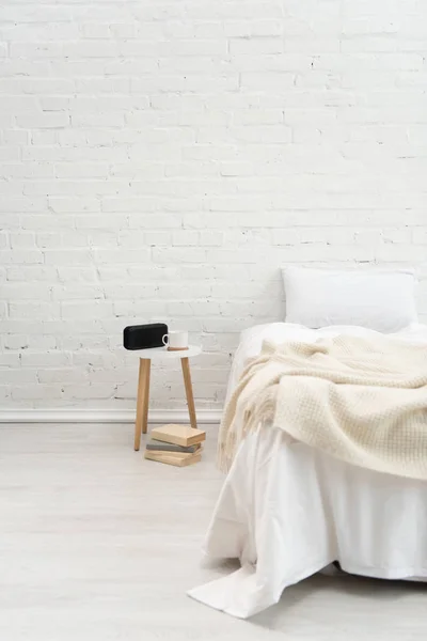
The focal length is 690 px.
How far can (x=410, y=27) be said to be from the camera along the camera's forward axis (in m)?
3.78

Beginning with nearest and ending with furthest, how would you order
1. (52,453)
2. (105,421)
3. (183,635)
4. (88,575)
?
(183,635) → (88,575) → (52,453) → (105,421)

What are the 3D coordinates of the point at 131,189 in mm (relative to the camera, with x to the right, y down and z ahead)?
(-454, -727, 3857)

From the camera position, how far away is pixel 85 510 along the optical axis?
256cm

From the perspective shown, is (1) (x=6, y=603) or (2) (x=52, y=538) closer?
(1) (x=6, y=603)

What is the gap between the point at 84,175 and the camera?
12.7ft

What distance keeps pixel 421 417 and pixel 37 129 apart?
282cm

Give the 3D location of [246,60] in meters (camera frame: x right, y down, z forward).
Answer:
(0.18, -1.42, 3.79)

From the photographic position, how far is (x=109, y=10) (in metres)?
3.78

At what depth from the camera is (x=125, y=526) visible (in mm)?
2402

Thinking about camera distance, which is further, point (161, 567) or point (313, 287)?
point (313, 287)

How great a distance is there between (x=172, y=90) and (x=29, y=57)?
31.9 inches

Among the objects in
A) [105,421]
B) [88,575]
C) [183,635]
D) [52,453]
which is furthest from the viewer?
[105,421]

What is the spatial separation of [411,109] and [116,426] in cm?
238

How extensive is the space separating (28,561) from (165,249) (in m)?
2.12

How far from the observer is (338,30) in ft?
12.4

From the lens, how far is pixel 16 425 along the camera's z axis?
3.89 m

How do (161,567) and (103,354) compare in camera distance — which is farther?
(103,354)

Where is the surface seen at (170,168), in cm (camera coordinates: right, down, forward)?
(-24, -84, 385)

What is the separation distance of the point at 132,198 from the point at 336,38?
1409 mm

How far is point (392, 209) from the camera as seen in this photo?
3.84m

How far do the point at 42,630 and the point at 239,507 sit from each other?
62cm

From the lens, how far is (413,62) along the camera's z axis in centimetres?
379
